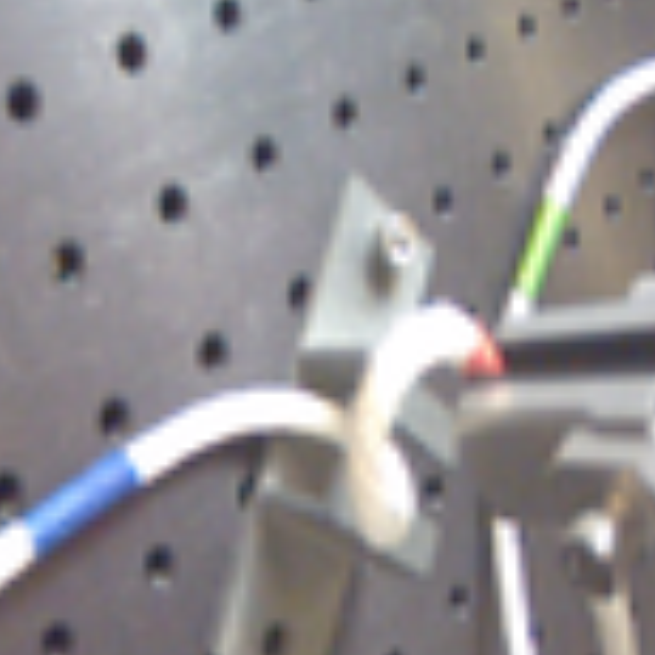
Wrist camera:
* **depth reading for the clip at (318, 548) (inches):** 7.7
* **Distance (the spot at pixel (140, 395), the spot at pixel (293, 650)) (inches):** 2.2
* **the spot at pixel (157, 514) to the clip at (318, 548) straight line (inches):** 1.6
